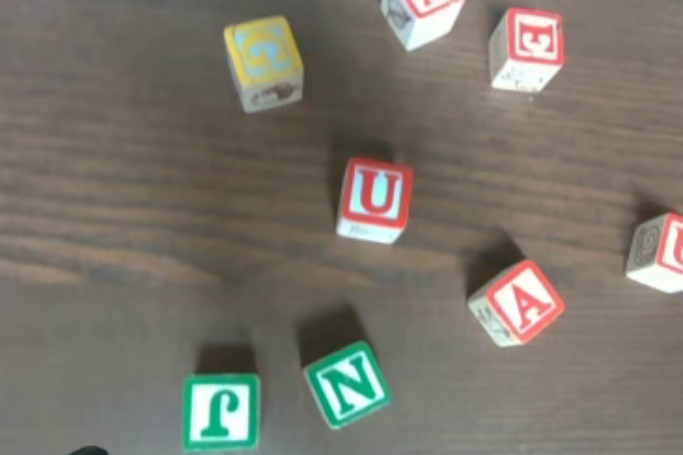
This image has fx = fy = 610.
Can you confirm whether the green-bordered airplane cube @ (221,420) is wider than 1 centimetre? yes
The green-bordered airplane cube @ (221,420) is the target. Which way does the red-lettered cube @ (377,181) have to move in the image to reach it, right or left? left
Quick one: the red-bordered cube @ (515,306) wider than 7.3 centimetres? no
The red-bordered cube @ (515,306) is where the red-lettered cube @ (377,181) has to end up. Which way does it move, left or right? right
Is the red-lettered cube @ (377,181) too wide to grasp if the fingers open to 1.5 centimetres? yes
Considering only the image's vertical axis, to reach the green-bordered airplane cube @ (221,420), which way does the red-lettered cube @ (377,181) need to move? down
